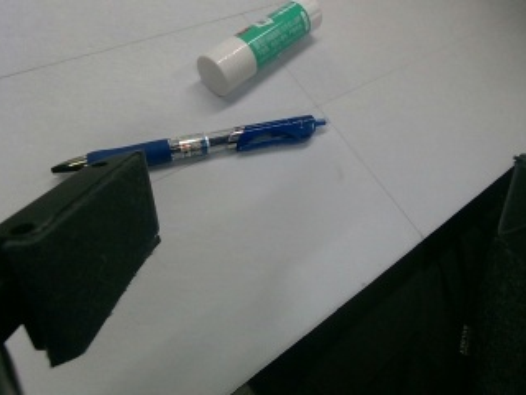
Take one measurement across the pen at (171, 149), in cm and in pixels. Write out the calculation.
Real size ≈ 14.5 cm
Edges: (51, 168), (321, 126)
Size in the image = √((321 − 51)² + (168 − 126)²) = 273 px
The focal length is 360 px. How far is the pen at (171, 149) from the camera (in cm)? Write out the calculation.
Distance from the camera = focal length × real size / size in the image = 360 × 14.5 / 273 = 19.1 cm
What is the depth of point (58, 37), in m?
0.209
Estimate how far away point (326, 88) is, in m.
0.244
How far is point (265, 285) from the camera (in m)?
0.177
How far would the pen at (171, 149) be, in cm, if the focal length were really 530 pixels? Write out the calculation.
Distance from the camera = focal length × real size / size in the image = 530 × 14.5 / 273 = 28.2 cm
